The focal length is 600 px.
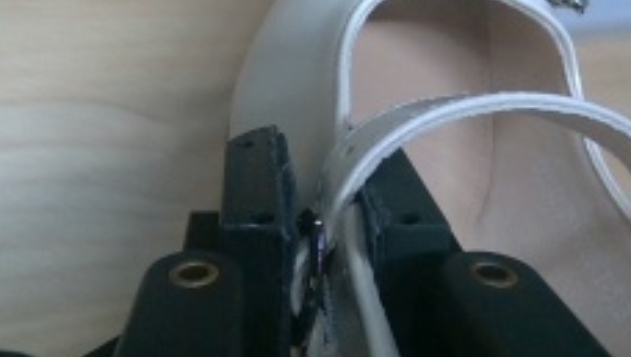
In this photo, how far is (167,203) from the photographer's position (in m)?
0.171

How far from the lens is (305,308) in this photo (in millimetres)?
91

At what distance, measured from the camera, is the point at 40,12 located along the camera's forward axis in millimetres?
178

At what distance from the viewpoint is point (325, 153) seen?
11.5cm

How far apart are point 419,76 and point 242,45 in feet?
0.197

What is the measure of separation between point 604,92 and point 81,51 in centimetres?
20.1

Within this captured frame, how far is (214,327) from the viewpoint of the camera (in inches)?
2.56

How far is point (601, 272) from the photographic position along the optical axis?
0.494ft

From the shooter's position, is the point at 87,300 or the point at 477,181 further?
the point at 477,181

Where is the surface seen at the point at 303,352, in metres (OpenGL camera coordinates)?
(-0.002, -0.026, -0.091)

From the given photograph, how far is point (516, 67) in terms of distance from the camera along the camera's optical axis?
19.2cm

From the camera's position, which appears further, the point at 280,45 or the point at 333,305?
the point at 280,45

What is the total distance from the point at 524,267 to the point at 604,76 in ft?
0.678

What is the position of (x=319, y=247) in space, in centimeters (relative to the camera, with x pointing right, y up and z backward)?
(0.0, -1.0, -9.2)

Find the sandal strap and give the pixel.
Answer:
(496,103)

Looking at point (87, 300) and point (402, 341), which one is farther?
point (87, 300)

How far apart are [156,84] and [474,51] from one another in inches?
3.94

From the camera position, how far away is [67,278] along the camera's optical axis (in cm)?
15.3
